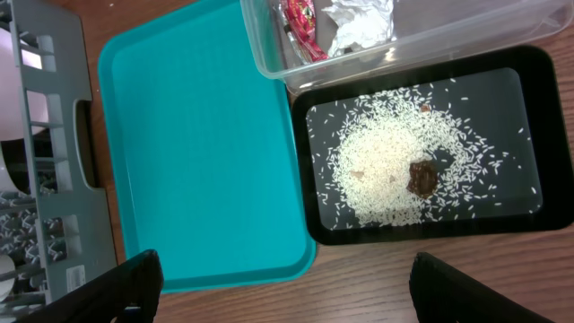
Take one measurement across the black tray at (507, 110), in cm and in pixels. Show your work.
Physical span ≈ 19.7 cm
Edges: (421, 67), (445, 236)
Span in pixels = √((445 − 421)² + (236 − 67)²) = 171 px
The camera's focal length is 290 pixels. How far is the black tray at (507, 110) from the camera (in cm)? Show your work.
Distance = focal length × physical span / span in pixels = 290 × 19.7 / 171 = 33.4 cm
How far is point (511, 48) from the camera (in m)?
0.297
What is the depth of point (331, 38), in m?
0.375
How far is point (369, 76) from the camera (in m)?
0.348
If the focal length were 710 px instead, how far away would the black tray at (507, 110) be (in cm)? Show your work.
Distance = focal length × physical span / span in pixels = 710 × 19.7 / 171 = 81.8 cm
